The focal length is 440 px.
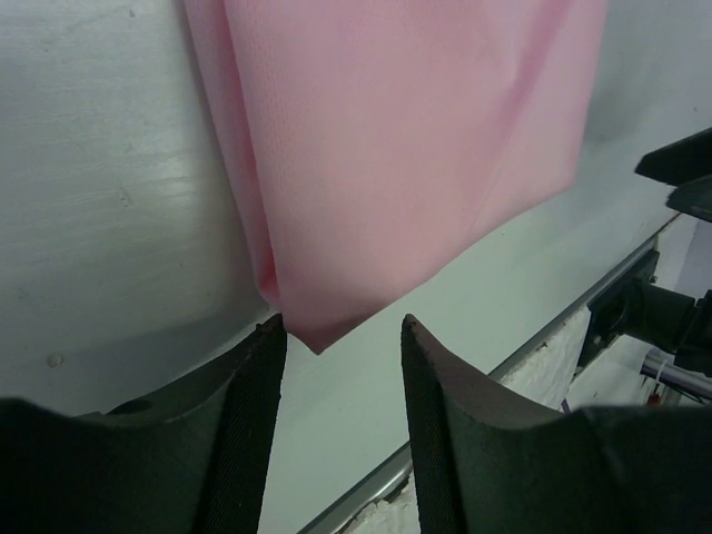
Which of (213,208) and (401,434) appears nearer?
(213,208)

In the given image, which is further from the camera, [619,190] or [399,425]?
[619,190]

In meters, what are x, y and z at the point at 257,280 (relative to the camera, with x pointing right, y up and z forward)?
(-0.034, -0.003, 0.140)

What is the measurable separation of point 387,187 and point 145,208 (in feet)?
0.24

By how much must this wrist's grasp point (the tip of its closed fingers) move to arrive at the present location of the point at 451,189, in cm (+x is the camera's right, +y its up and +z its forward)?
(4.2, 5.5, 1.7)

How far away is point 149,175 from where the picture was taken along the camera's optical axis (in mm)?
115

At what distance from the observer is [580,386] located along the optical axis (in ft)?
1.69

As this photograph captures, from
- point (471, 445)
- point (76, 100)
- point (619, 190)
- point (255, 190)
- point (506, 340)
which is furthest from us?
point (619, 190)

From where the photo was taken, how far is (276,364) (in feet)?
0.43

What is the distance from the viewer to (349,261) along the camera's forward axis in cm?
13.8

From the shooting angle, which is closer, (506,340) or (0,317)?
(0,317)

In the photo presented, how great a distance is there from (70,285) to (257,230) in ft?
0.17

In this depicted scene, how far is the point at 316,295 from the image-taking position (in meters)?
0.14

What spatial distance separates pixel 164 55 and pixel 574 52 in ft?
0.64

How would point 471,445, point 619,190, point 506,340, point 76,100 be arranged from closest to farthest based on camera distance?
point 471,445, point 76,100, point 506,340, point 619,190

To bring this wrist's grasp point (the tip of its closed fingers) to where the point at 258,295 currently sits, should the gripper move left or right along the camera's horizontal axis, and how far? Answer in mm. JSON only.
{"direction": "left", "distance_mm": 29}

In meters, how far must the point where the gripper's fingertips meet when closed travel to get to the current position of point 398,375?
0.10

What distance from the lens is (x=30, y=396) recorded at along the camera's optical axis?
0.11 m

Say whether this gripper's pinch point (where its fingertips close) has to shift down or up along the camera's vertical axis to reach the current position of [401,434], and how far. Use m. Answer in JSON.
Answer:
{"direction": "down", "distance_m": 0.073}

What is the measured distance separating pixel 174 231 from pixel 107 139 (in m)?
0.03

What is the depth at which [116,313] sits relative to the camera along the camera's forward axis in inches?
4.77

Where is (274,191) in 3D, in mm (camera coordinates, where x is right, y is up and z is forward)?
(-25, 22, 120)

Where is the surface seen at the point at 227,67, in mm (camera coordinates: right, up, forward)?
(-36, 53, 113)

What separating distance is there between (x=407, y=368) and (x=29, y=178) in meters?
0.11

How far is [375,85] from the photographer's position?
0.432 feet

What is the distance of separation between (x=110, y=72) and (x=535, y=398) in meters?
0.40

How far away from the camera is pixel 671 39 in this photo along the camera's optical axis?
357mm
